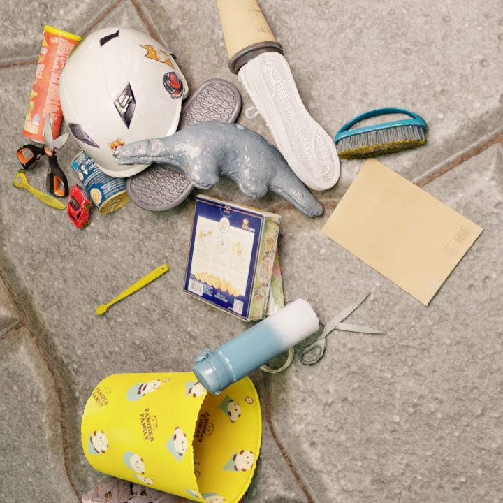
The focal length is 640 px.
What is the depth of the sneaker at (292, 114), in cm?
103.4
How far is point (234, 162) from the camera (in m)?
0.997
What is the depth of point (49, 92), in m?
1.205
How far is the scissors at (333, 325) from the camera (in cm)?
109.3
